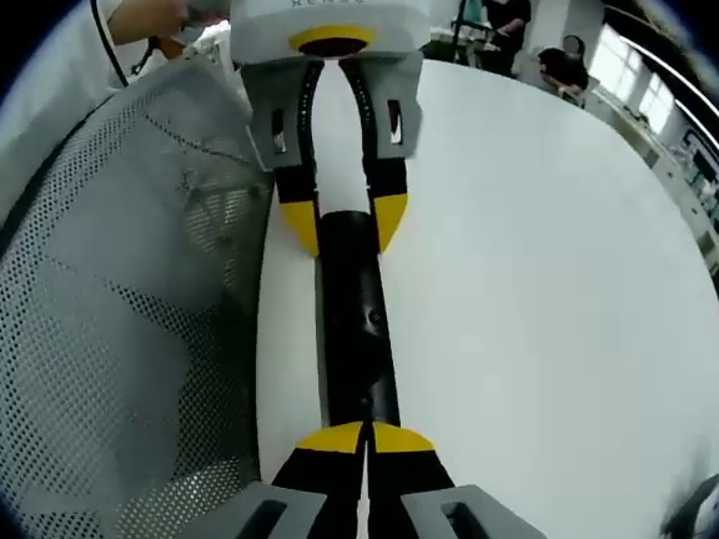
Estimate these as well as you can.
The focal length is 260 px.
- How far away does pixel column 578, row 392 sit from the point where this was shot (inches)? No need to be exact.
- 5 in
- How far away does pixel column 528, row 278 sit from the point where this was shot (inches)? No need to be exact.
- 7 in
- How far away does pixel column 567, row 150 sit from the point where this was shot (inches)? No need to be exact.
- 12 in
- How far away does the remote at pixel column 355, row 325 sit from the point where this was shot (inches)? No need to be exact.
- 6 in
